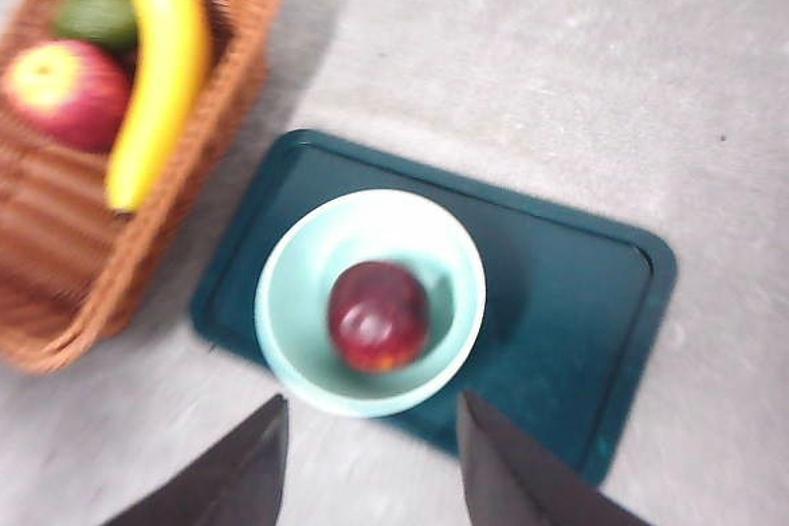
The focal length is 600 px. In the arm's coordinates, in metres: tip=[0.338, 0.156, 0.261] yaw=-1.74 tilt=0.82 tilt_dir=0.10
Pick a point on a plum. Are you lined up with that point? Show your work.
Plum: at (380, 314)
Spot straight below the gripper: (481, 487)
Gap right in the image: about -0.039 m
Gap up in the image: about 0.078 m
Image right, in the arm's axes = (cos(yaw), sin(yaw)) = (cos(-1.74), sin(-1.74)) = (-0.168, -0.986)
Image up, in the arm's axes = (-sin(yaw), cos(yaw)) = (0.986, -0.168)
Move = gap right * image right + gap up * image up = -0.039 * (-0.168, -0.986) + 0.078 * (0.986, -0.168) = (0.083, 0.025) m
Target = tip + move = (0.338, 0.156) + (0.083, 0.025) = (0.421, 0.181) m
Length of the move = sqrt(0.083^2 + 0.025^2) = 0.087 m
Lined up (within 0.02 m)? 0.087 >= 0.02, so no
